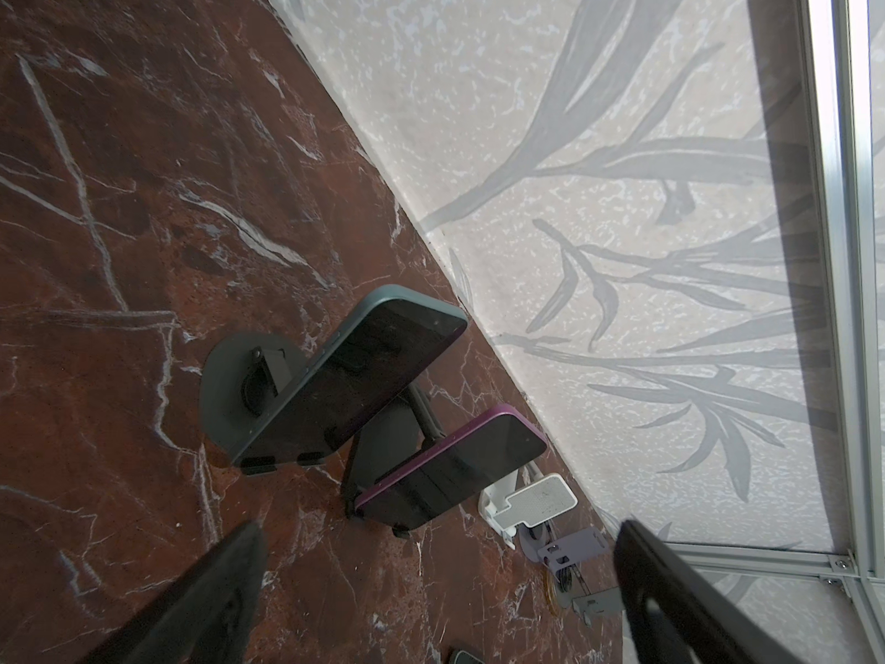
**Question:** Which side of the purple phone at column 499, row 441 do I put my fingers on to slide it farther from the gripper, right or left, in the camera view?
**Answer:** left

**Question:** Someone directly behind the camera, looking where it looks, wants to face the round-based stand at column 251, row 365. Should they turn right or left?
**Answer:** left

